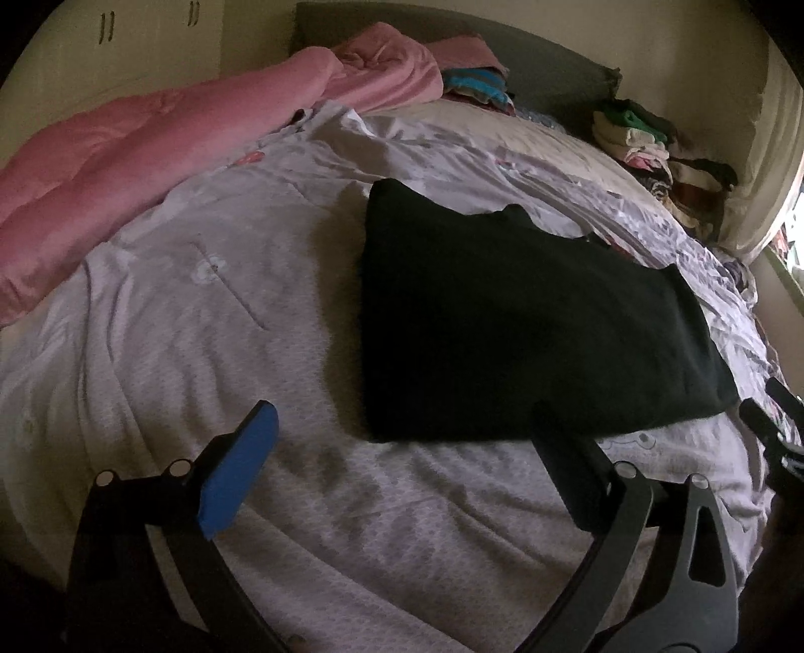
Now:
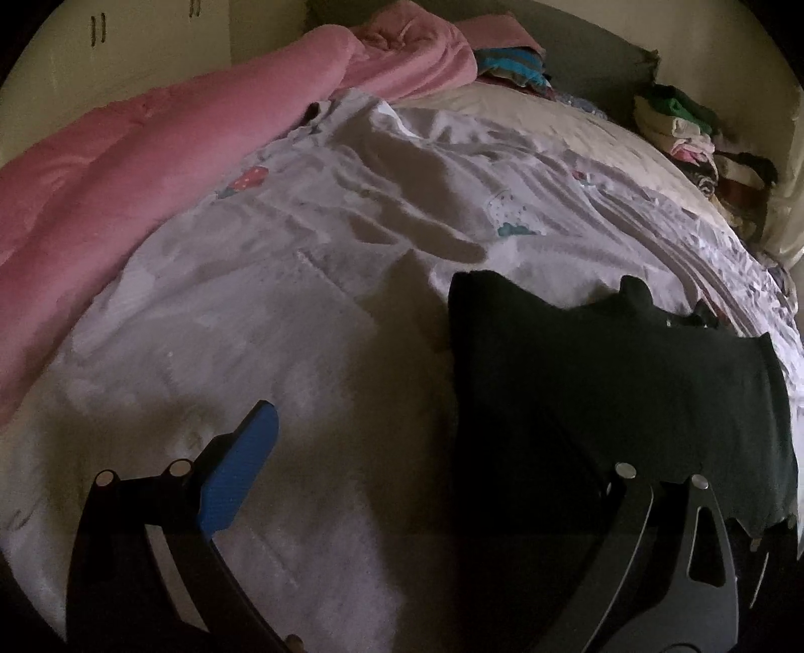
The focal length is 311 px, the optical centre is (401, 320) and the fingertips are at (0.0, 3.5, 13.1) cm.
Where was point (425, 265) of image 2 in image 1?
[359, 186]
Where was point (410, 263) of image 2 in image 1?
[351, 186]
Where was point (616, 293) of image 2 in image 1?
[498, 211]
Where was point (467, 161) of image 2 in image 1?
[404, 147]
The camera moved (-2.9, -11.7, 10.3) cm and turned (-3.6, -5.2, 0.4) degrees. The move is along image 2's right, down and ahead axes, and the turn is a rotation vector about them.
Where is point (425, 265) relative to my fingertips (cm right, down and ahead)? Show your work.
Match in image 1: (359, 186)
Lens distortion: too large to triangulate
Estimated depth: about 17.2 cm
Right of the camera = (x - centre x) * depth / focal length = (425 - 401) * 17.2 / 311 = 1.3 cm
Down from the camera = (y - centre y) * depth / focal length = (265 - 320) * 17.2 / 311 = -3.0 cm
From the fingertips = (right, down, depth) - fingertips = (1.3, -3.0, 17.2) - (0.0, 3.5, 13.1) = (1.3, -6.5, 4.1) cm
Between the fingers? no
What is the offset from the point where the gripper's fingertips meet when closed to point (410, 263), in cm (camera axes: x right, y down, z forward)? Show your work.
Match in image 1: (351, 186)
Lens distortion: too large to triangulate
Estimated depth: about 17.6 cm
Right of the camera = (x - centre x) * depth / focal length = (410 - 401) * 17.6 / 311 = 0.5 cm
Down from the camera = (y - centre y) * depth / focal length = (263 - 320) * 17.6 / 311 = -3.2 cm
From the fingertips = (right, down, depth) - fingertips = (0.5, -3.2, 17.6) - (0.0, 3.5, 13.1) = (0.5, -6.7, 4.5) cm
Between the fingers? no
